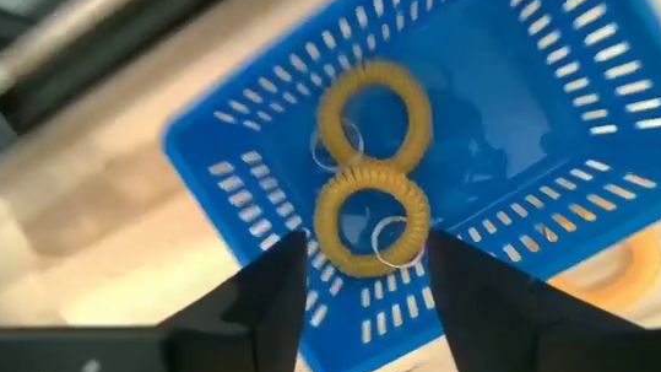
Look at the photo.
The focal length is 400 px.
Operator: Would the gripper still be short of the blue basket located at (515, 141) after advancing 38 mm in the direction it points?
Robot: yep
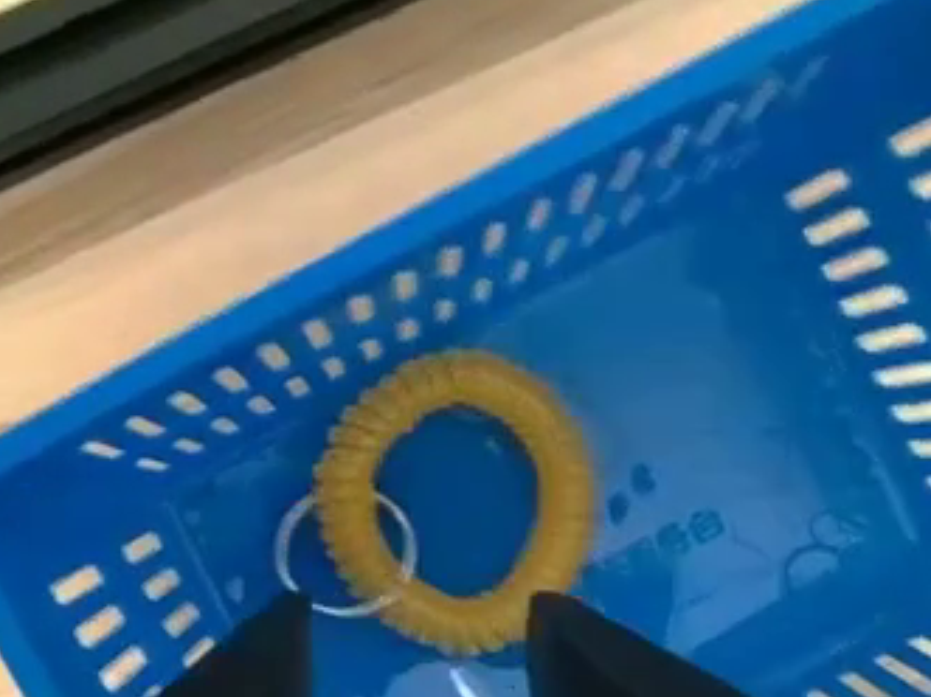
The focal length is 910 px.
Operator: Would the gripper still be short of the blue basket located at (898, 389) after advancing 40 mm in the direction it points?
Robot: yep
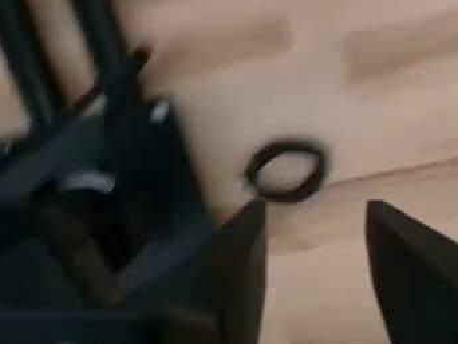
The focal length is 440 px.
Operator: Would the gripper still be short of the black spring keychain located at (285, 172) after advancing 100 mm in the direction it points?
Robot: yep
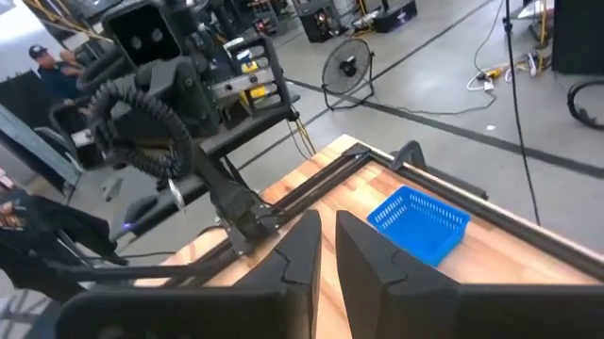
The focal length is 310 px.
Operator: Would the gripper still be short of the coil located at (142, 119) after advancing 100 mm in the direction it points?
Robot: nope
